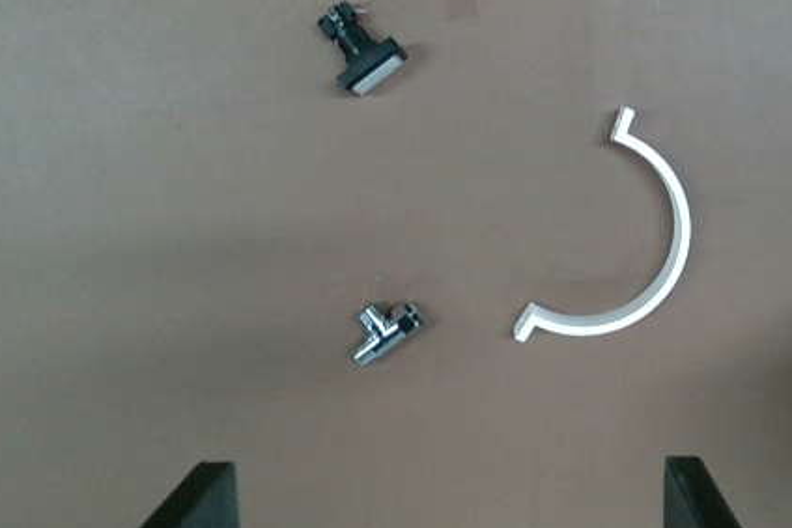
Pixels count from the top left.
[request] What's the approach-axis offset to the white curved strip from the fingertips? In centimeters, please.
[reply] Around 39 cm to go.
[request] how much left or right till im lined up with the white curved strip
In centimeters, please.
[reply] 7 cm right or so.
